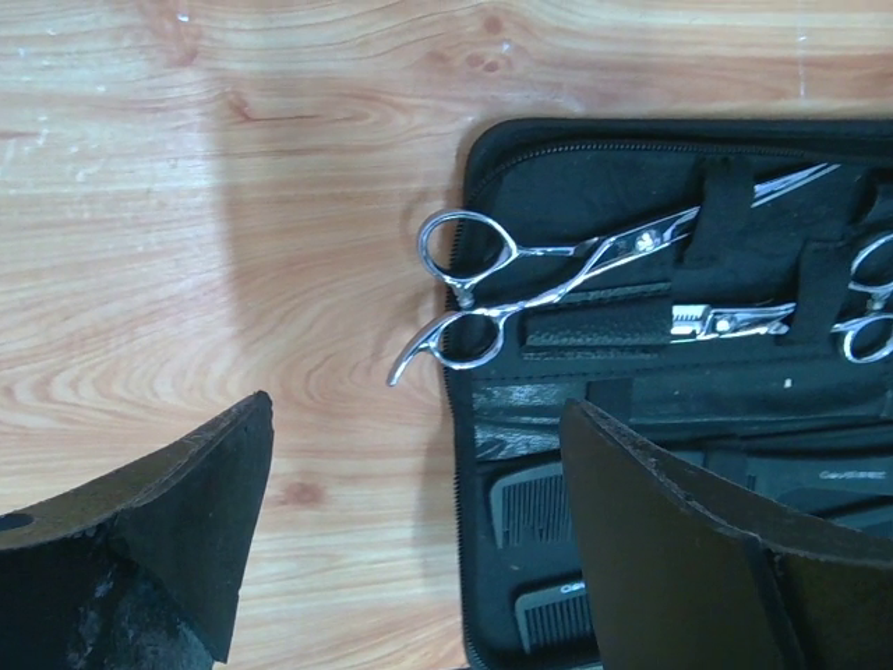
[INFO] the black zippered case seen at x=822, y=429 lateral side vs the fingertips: right
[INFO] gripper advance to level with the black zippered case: 4.9 cm
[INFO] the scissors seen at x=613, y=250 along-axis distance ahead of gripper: 7.0 cm
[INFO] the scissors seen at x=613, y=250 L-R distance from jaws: 6.6 cm to the right
